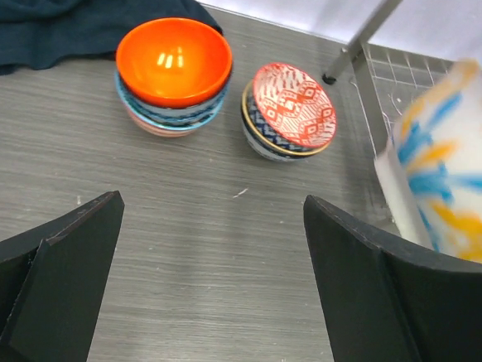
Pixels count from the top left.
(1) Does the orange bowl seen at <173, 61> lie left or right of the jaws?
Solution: left
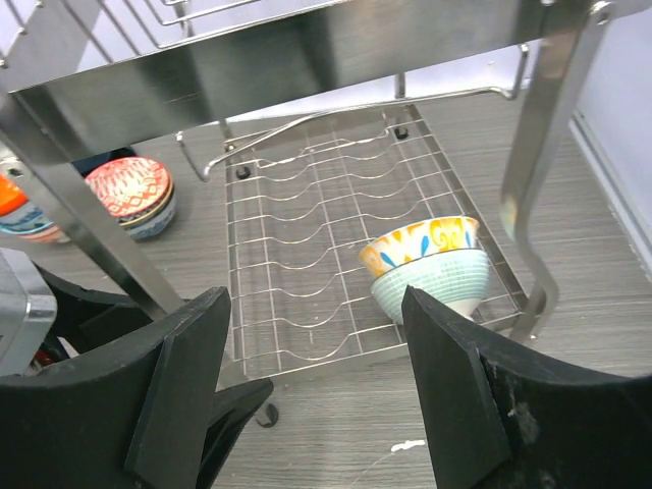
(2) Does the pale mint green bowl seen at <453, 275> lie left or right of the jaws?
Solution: right
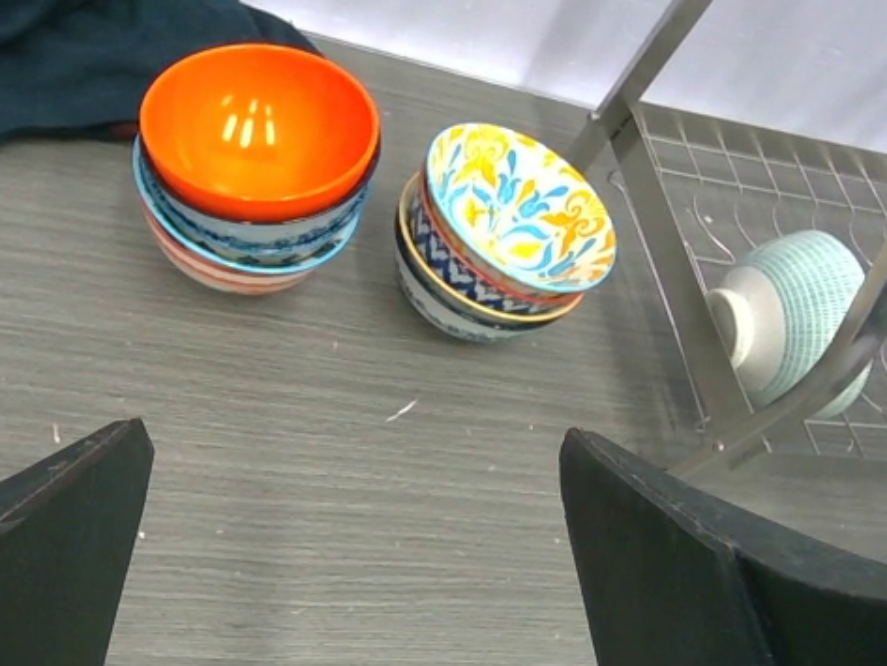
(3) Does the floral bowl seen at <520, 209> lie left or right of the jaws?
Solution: right
